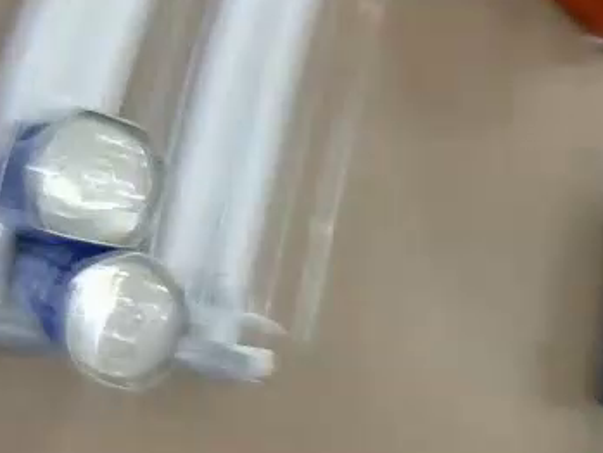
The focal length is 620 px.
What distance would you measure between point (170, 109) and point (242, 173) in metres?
0.07

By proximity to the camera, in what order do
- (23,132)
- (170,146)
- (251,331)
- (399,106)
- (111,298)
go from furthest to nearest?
(399,106), (251,331), (170,146), (23,132), (111,298)

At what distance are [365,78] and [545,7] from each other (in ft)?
0.95

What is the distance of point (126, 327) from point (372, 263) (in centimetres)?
29.0

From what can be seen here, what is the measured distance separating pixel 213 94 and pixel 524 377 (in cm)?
44.6

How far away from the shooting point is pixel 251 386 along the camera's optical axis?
428 mm

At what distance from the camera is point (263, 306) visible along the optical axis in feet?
1.42

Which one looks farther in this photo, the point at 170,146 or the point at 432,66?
the point at 432,66

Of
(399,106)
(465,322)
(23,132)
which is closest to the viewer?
(23,132)

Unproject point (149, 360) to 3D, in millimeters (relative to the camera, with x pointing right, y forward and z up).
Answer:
(-60, 235, -50)

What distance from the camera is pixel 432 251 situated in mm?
534

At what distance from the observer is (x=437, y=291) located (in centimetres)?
53.9

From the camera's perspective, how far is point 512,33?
1.955 feet

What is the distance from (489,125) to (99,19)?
37.6 centimetres

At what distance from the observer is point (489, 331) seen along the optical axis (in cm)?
58.4

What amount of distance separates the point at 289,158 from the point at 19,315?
0.21m

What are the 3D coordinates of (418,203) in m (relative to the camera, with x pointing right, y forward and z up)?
(0.098, 0.520, 0.021)

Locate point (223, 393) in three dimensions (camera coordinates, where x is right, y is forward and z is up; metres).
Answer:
(-0.055, 0.416, -0.113)

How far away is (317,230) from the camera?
1.508ft

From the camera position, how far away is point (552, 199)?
0.65 m

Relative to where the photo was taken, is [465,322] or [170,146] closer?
[170,146]

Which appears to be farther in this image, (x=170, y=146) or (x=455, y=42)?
(x=455, y=42)

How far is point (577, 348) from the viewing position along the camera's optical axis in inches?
27.17
